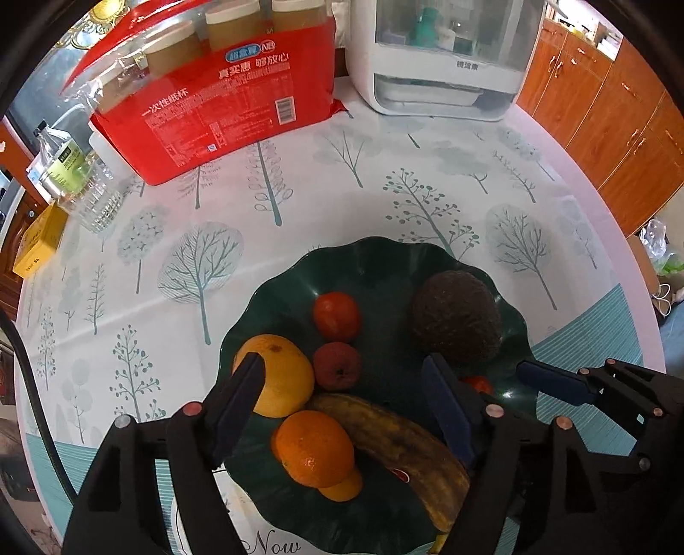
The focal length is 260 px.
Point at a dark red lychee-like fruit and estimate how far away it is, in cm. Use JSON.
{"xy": [337, 366], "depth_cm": 15.9}
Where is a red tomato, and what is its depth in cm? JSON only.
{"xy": [337, 316], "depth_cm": 17.4}
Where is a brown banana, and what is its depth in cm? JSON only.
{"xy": [406, 440], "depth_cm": 13.3}
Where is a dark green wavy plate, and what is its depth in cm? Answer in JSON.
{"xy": [385, 265], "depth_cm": 19.9}
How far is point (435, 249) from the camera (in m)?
0.19
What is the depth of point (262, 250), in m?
0.23
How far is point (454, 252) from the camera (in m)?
0.22
